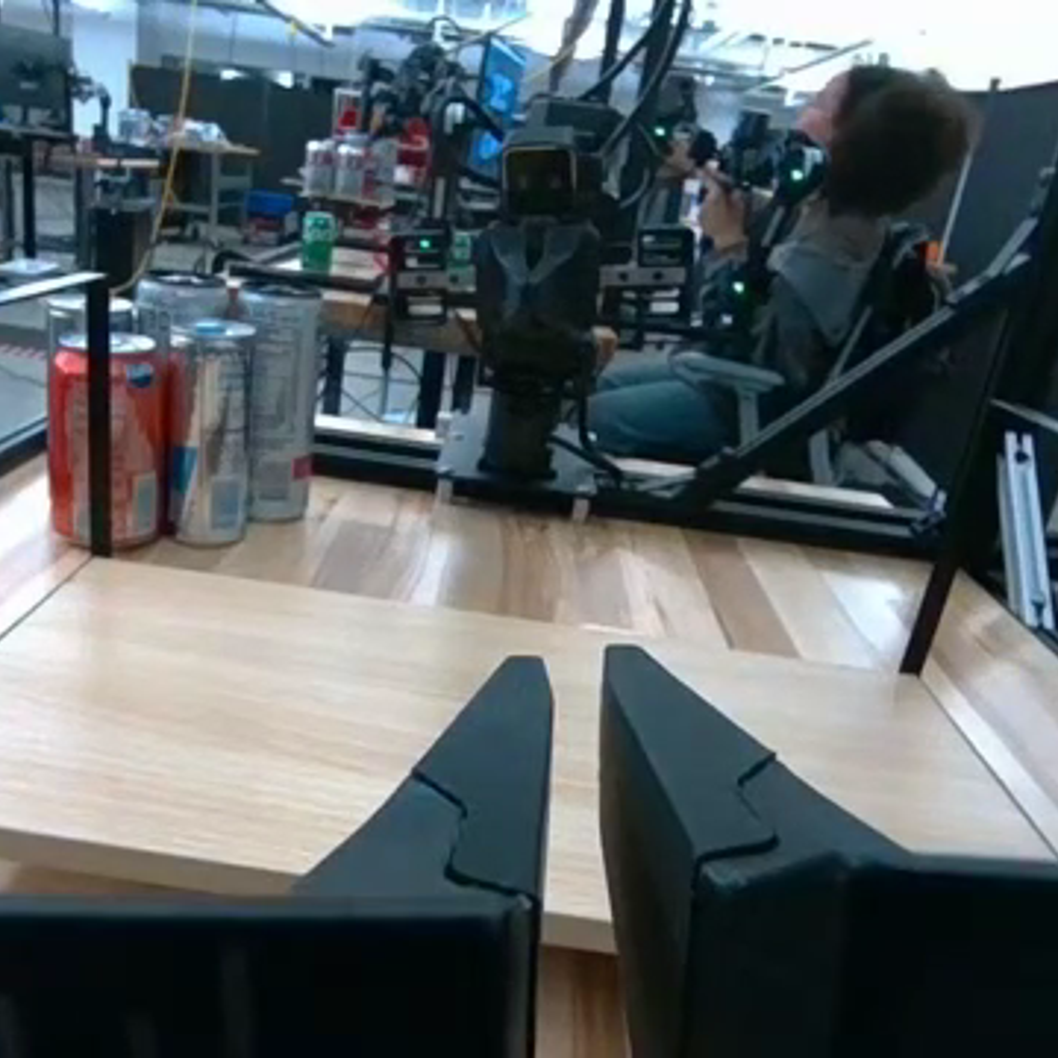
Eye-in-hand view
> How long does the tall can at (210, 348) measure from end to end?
Approximately 5.5 inches.
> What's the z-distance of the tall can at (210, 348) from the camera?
Approximately 22.2 inches.
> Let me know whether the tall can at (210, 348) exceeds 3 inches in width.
No.
